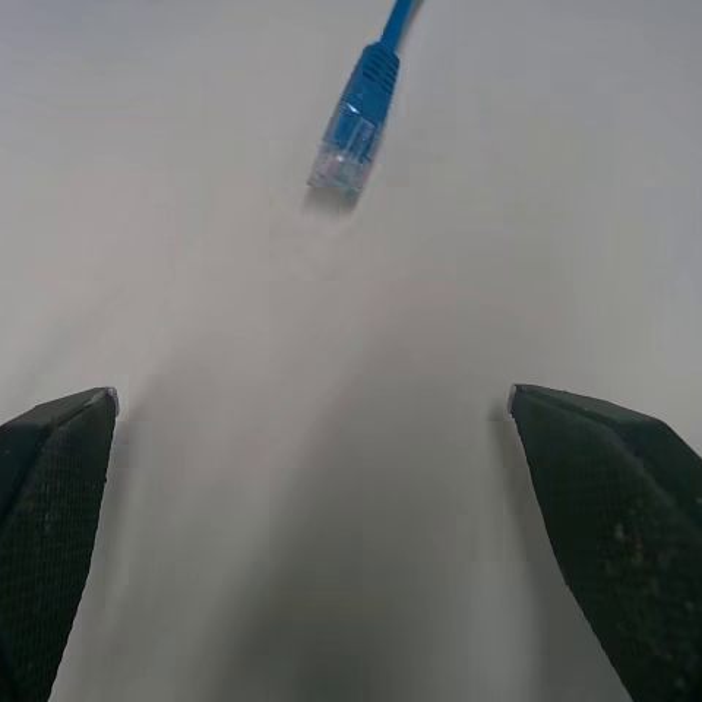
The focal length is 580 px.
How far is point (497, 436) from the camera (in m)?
0.112
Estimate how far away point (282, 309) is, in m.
0.131
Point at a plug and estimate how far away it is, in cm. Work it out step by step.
Position in the image: (354, 132)
Opposite edges: (335, 110), (384, 126)
Size in the image = √((384 - 335)² + (126 - 110)²) = 52 px
Actual size ≈ 1.2 cm
Distance = focal length · actual size / size in the image = 580 · 1.2 / 52 = 13.4 cm
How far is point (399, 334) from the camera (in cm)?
12.4
